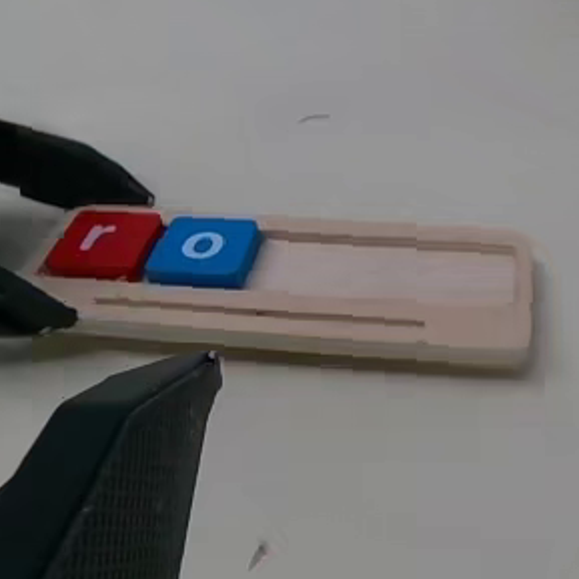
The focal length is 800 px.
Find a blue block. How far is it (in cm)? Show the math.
Location: (209, 253)
Opposite edges: (153, 250), (256, 254)
Size in pixels = √((256 − 153)² + (254 − 250)²) = 103 px
Physical size ≈ 3.4 cm
Distance from the camera = focal length × physical size ÷ size in pixels = 800 × 3.4 ÷ 103 = 26.4 cm
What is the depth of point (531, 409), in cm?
22.8
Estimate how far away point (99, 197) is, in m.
0.292
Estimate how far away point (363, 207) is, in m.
0.304
